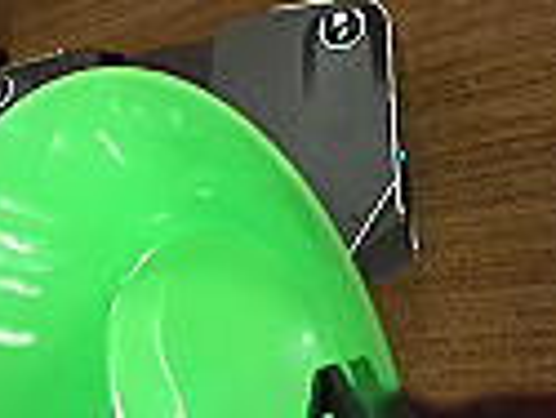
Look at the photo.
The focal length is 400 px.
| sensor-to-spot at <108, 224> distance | 0.19m |
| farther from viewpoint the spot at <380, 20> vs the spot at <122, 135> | The spot at <380, 20> |
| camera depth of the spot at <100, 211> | 0.19m |
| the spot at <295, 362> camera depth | 0.17m |
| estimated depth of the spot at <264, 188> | 0.15m |
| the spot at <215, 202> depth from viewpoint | 0.18m |
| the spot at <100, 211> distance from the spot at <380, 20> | 0.43m |
